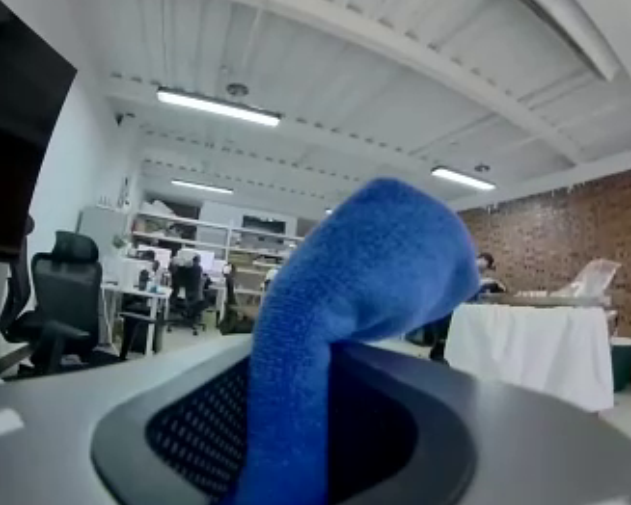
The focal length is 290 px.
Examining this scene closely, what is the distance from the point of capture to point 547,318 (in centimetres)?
60.1

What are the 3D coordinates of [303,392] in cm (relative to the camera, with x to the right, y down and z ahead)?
(-0.3, 4.3, 8.8)

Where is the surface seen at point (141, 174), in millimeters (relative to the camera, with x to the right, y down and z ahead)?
(-2596, -1098, 3791)

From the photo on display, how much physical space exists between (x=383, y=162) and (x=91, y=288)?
348.0cm

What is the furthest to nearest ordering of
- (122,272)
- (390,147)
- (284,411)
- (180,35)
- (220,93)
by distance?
(390,147) > (220,93) > (122,272) > (180,35) > (284,411)

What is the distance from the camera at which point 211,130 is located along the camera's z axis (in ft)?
11.321

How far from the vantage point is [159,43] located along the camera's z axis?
1895 millimetres

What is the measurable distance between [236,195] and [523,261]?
13.808 ft

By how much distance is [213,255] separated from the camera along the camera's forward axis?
4.154 m

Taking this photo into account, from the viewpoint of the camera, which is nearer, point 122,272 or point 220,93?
point 122,272

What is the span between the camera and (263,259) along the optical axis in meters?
4.275

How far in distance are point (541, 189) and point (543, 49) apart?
242.8 centimetres

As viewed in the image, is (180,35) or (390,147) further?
(390,147)

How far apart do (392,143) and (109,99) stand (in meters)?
3.569

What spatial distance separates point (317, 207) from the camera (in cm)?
458.7

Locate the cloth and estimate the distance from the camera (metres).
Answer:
(336,330), 0.090 metres

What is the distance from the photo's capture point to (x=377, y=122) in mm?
3011

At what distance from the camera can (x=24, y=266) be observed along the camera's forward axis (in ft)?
4.540
